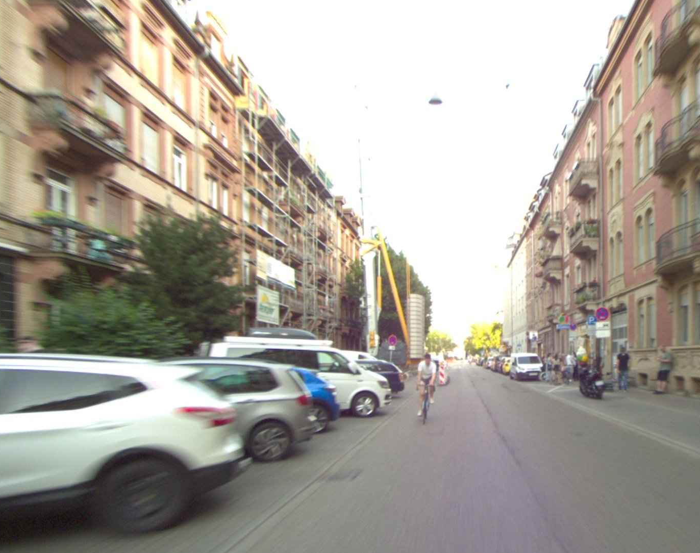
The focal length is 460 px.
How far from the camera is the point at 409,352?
100 ft

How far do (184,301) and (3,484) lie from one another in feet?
44.4

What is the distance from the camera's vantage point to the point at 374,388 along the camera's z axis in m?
12.5

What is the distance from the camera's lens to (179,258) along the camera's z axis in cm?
1591

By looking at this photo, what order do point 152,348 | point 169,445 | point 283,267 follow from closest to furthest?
point 169,445
point 152,348
point 283,267

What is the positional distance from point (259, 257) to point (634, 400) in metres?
21.1

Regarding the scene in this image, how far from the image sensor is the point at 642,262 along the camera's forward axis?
1823 cm

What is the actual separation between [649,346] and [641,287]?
8.34 ft

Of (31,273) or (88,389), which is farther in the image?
(31,273)

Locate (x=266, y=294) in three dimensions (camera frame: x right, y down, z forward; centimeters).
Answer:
(-436, 124, 2893)

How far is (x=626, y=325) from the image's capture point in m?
19.7

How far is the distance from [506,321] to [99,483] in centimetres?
7083

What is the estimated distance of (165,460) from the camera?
442 centimetres

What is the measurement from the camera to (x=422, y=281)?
51866 millimetres

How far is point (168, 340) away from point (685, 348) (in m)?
17.0

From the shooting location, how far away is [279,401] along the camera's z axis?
744cm

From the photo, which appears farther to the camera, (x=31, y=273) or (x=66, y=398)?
(x=31, y=273)

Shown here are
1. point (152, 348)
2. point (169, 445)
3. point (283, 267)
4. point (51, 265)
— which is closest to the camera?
point (169, 445)

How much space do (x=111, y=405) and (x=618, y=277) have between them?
22.0m

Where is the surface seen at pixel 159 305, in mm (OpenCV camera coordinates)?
(-5282, 1017, 15505)

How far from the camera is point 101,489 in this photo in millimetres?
4474

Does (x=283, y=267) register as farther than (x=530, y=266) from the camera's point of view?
No

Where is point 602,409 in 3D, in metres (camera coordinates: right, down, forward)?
(7.30, 3.75, 11.78)
